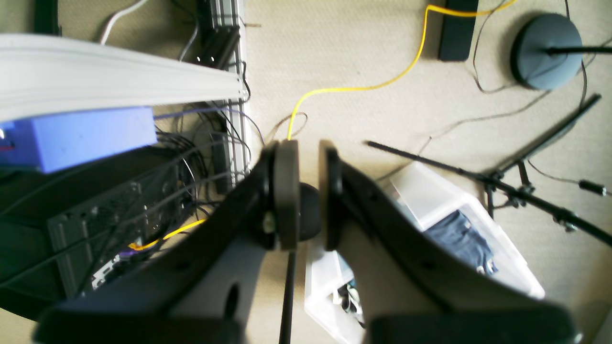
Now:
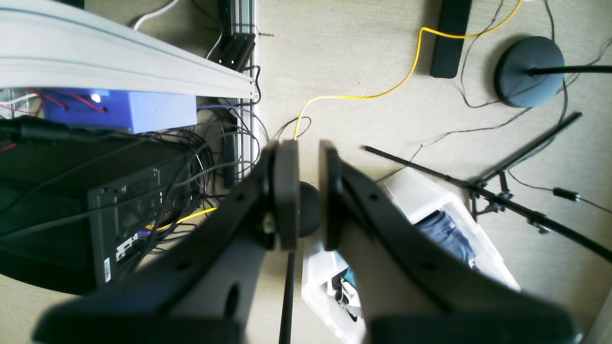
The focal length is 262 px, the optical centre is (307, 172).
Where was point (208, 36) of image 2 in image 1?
[186, 31]
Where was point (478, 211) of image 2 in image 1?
[494, 205]
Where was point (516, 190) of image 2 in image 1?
[537, 182]
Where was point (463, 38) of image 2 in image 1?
[474, 16]
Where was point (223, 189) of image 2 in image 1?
[217, 195]
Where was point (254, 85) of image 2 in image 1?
[242, 83]
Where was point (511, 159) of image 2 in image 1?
[531, 148]
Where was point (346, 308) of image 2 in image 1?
[354, 317]
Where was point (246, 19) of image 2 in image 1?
[229, 10]
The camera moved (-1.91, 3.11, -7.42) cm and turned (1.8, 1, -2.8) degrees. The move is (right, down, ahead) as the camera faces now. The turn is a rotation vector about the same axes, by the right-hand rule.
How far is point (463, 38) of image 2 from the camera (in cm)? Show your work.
Same point in image 1: (474, 16)
Lens distortion: small
Corrected for the turn = (474, 16) rotated by (-1.8, -1, 2.8) degrees = (472, 36)
Parallax in x = 472 - 463 = 9 px, too small to triangulate
Depth by eye ≈ 80.6 cm
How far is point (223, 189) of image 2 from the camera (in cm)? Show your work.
Same point in image 1: (217, 195)
Lens distortion: small
Corrected for the turn = (217, 195) rotated by (-1.8, -1, 2.8) degrees = (210, 199)
Parallax in x = 210 - 223 = -13 px
Pixels from centre = 210 - 307 = -97 px
Depth = (focal length * move right - pixels from centre * move ahead) / parallax = (262 * (-1.91) - (-97) * (-7.42)) / (-13) = (-500.42 - 719.74) / (-13) = -1220.16 / (-13) = 93.9 cm
